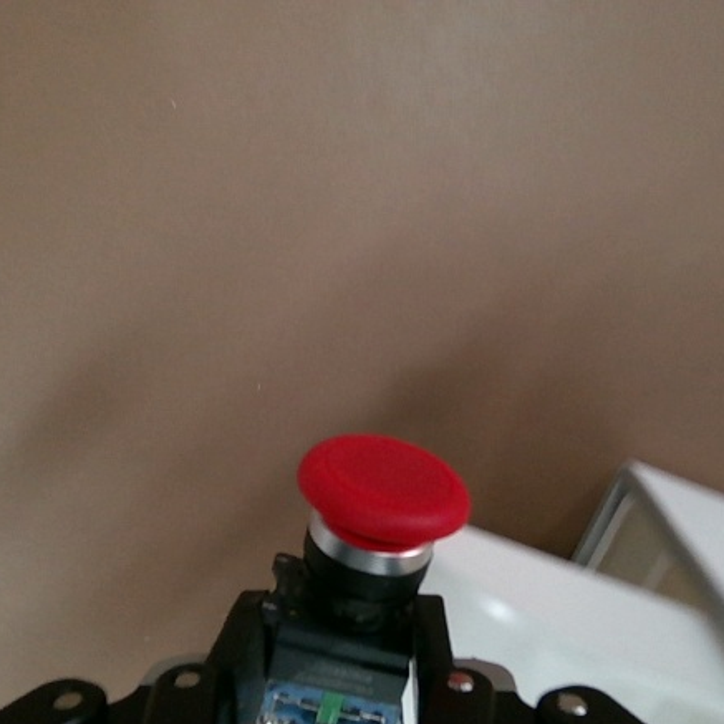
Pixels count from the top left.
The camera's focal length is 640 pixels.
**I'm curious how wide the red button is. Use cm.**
About 3.7 cm

